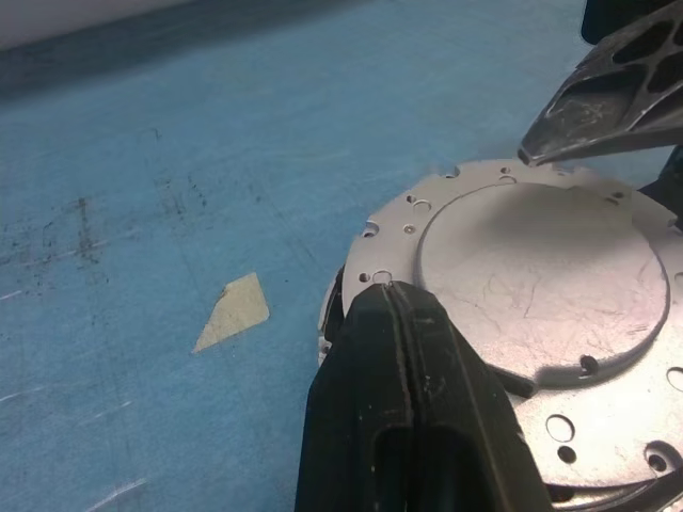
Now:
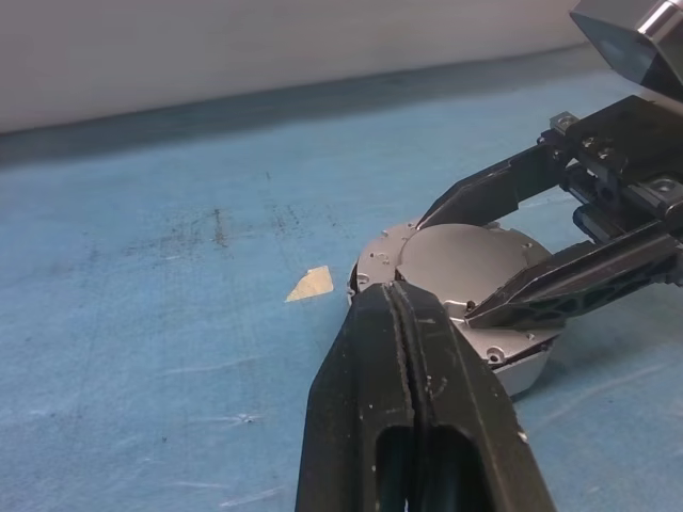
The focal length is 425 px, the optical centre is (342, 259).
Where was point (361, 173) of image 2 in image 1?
[288, 111]
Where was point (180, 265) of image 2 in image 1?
[23, 306]
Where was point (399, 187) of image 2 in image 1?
[345, 125]
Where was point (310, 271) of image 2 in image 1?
[229, 286]
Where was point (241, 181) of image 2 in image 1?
[118, 148]
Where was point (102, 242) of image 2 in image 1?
out of view
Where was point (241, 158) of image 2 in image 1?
[118, 112]
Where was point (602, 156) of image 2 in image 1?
out of view
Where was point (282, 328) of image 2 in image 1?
[192, 405]
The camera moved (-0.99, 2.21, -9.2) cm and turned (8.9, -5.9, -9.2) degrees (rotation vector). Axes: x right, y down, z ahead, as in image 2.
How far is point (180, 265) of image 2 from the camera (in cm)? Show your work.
Match in image 1: (23, 306)
Lens distortion: small
Without the rotation = (23, 306) rotated by (-8.9, 5.9, 9.2) degrees = (73, 322)
Disparity in x = 73 - 180 = -107 px
Pixels from centre = 73 - 342 = -269 px
Depth = (focal length × move right - pixels from centre × move ahead) / disparity = (425 × (-0.99) - (-269) × (-9.2)) / (-107) = (-420.75 - 2474.8) / (-107) = -2895.55 / (-107) = 27.1 cm
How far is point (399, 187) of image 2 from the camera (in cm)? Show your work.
Match in image 1: (345, 125)
Lens distortion: small
Without the rotation = (345, 125) rotated by (-8.9, 5.9, 9.2) degrees = (404, 199)
Disparity in y = 199 - 187 = 12 px
Pixels from centre = 199 - 259 = -60 px
Depth = (focal length × move down - pixels from centre × move ahead) / disparity = (425 × 2.21 - (-60) × (-9.2)) / 12 = (939.25 - 552) / 12 = 387.25 / 12 = 32.3 cm
